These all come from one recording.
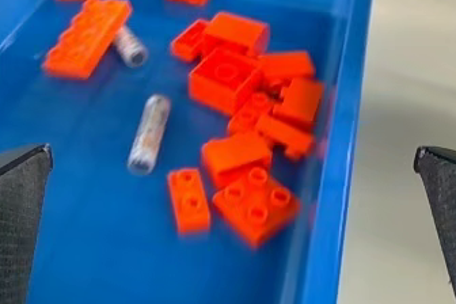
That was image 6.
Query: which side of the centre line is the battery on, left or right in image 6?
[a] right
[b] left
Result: b
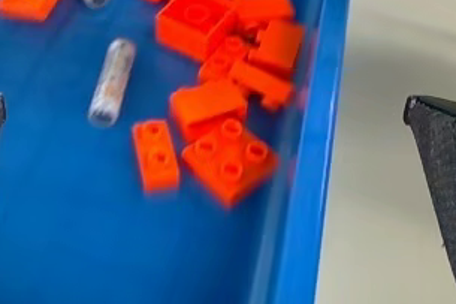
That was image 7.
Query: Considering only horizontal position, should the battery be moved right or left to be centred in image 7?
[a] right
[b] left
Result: a
